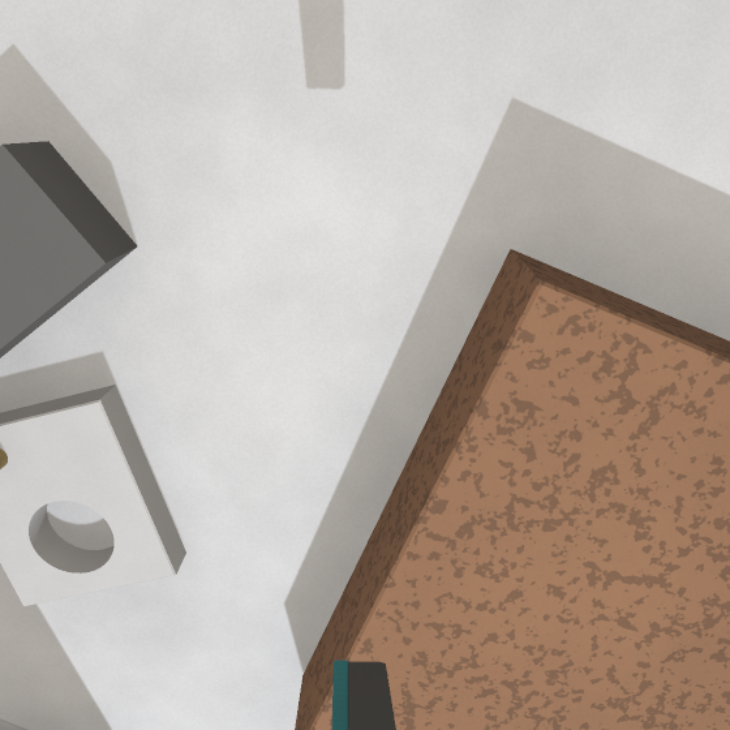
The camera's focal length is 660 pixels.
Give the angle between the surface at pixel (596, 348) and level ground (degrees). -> 0
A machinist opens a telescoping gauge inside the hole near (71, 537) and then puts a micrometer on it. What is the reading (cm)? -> 2.6
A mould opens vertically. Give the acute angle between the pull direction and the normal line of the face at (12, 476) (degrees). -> 0
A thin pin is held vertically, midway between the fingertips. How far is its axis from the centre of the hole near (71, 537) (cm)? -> 6.1
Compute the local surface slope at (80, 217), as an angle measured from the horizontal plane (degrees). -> 90
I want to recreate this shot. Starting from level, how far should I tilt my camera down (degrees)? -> 70
